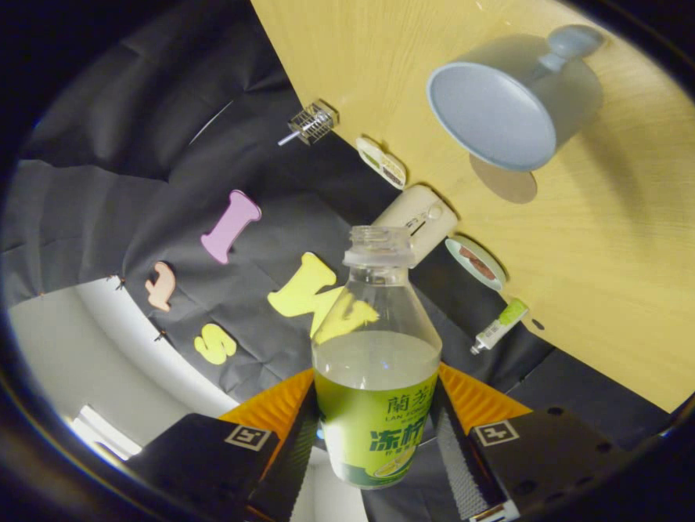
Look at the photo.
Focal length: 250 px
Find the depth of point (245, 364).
1045mm from the camera.
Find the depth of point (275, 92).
729mm from the camera.
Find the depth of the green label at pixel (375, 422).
93mm from the camera.
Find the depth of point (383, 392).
92mm from the camera.
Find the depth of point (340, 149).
760mm from the camera.
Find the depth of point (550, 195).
216mm from the camera.
